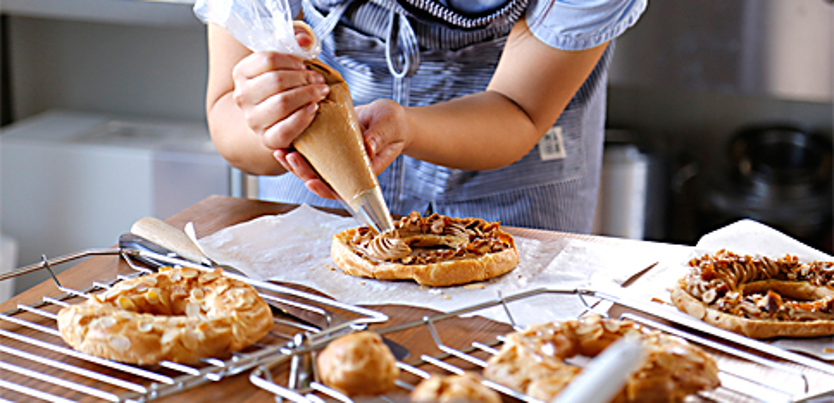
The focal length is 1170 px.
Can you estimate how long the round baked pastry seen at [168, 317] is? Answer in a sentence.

I'd put the round baked pastry seen at [168, 317] at 16.3 cm.

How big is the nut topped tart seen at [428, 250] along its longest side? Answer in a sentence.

It measures roughly 17.2 cm.

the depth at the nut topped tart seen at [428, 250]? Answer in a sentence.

I'd say 112.8 cm.

